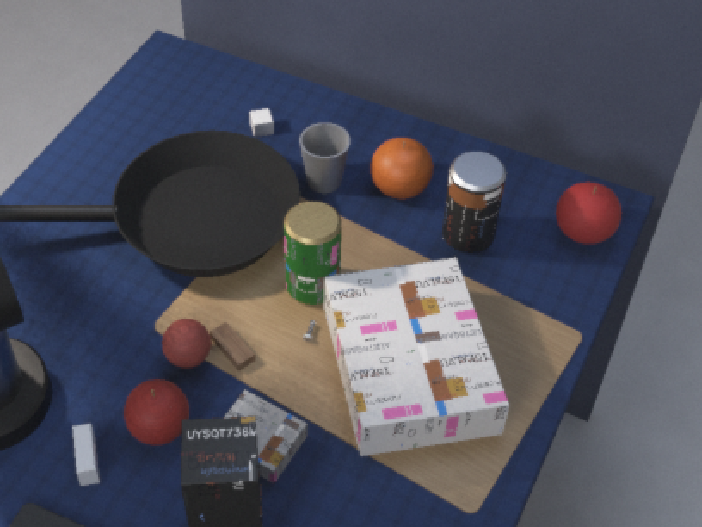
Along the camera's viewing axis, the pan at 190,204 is 1.44 m out.
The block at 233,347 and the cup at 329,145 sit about 0.33 m from each other.
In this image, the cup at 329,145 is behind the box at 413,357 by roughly 0.23 m.
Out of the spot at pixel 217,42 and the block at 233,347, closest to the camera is the block at 233,347.
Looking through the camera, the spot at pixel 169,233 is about 1.41 m away.
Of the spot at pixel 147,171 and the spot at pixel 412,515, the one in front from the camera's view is the spot at pixel 412,515.
